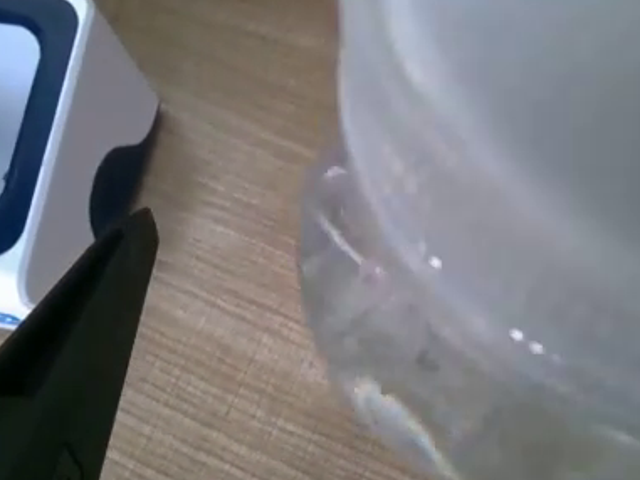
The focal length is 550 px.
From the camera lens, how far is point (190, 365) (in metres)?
0.21

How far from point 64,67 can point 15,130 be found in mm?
26

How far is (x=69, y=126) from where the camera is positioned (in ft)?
0.58

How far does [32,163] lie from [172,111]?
3.47 inches

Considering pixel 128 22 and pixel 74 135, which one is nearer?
pixel 74 135

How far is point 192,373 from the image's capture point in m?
0.21

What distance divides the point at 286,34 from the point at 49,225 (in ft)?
0.48

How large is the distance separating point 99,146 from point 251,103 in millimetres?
77

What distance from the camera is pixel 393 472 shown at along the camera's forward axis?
0.632ft

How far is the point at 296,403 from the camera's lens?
0.664 feet

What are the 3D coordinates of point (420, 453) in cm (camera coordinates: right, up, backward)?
(3.5, -7.6, -19.2)

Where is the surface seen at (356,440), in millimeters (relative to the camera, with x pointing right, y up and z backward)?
(13, -72, -197)

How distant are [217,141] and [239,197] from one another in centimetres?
2.9

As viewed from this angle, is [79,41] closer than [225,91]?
Yes

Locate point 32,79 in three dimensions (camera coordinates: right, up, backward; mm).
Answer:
(-93, 52, -178)

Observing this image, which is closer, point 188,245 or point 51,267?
point 51,267

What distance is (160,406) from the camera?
0.20 meters

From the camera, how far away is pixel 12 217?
0.17m

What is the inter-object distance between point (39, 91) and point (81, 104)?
1.3 centimetres

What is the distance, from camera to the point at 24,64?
18.5 centimetres

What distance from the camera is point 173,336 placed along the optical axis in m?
0.21
